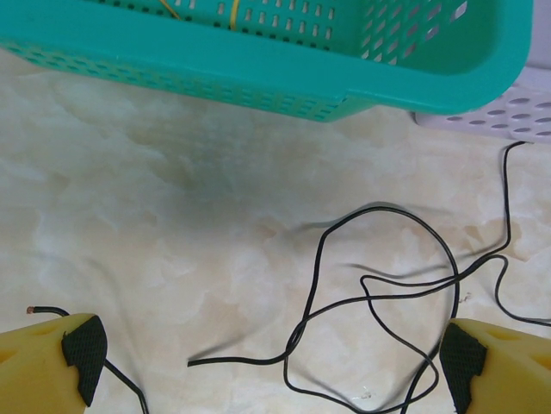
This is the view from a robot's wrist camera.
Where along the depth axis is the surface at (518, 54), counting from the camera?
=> about 11.3 cm
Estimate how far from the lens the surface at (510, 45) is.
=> about 11.3 cm
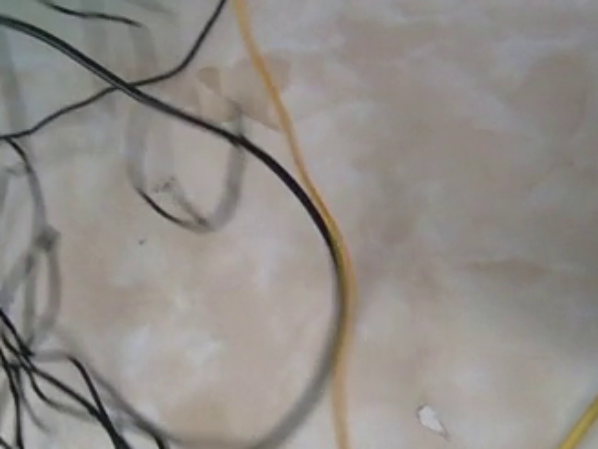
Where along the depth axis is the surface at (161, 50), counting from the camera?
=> about 27.6 cm
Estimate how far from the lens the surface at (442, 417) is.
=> about 19.5 cm
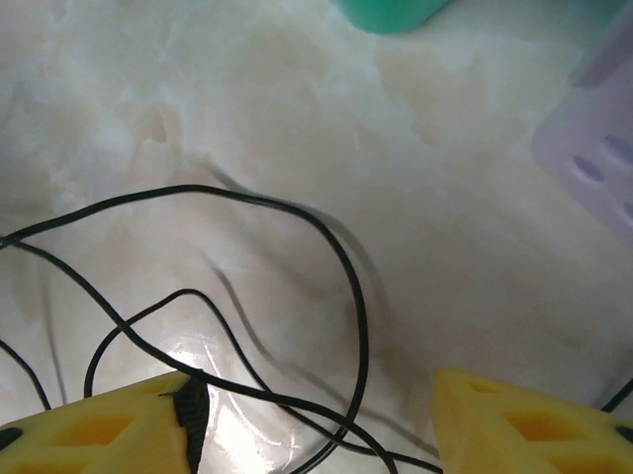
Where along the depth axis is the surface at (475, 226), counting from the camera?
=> about 11.3 cm
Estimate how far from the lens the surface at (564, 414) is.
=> about 6.8 cm
